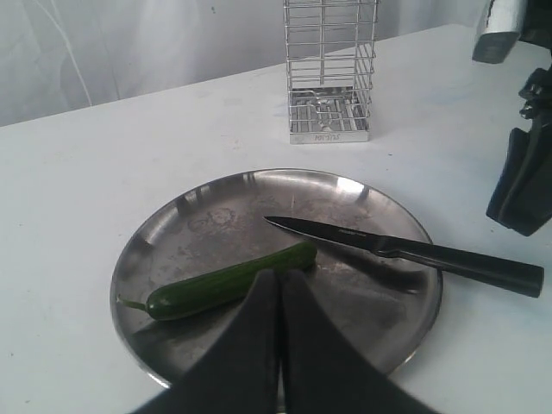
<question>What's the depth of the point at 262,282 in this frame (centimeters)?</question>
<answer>10.6 cm</answer>
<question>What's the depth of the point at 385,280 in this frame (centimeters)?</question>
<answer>32.7 cm</answer>
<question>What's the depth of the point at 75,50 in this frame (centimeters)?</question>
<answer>63.7 cm</answer>
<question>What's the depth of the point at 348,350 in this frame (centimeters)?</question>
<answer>7.7 cm</answer>
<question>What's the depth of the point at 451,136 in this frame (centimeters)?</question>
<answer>52.1 cm</answer>
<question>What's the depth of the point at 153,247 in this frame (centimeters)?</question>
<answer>36.9 cm</answer>
